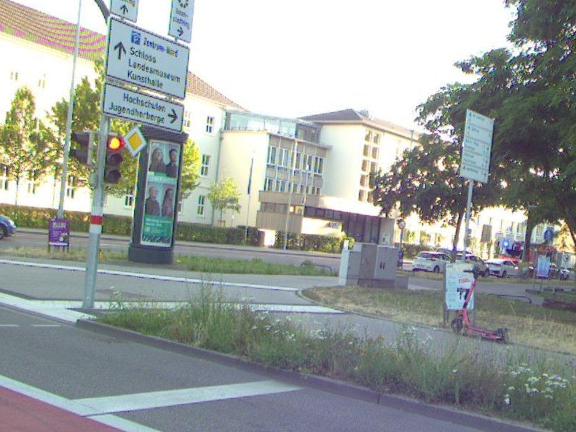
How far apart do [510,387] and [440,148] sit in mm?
28242

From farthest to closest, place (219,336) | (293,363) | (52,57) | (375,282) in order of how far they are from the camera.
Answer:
1. (52,57)
2. (375,282)
3. (219,336)
4. (293,363)

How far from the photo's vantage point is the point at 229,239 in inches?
2164

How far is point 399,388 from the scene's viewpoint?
315 inches

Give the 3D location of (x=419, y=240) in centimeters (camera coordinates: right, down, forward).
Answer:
(1443, 259, 7731)

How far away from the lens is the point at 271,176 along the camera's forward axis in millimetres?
75662

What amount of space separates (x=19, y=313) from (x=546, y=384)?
8.59 m

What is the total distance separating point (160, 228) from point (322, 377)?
55.4 ft

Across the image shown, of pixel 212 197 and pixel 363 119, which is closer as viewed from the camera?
pixel 212 197

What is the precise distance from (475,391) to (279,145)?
69.1 m

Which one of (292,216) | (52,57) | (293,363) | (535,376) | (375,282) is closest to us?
(535,376)

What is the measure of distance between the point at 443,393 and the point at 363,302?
8.84 metres

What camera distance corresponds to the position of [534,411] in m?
7.29

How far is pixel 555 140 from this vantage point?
63.9ft

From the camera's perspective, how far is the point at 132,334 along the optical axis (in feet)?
34.5

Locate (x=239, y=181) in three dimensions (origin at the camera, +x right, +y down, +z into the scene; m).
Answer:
(-4.93, -3.44, 76.11)

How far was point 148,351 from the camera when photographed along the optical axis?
980 cm

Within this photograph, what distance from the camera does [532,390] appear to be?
299 inches

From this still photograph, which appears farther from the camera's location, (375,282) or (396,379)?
(375,282)

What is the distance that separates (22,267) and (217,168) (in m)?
58.5

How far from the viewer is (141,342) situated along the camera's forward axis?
1035 cm

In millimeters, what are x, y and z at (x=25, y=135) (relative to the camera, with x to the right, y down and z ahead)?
(-16576, -4857, 48078)

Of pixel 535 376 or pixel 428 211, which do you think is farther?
pixel 428 211
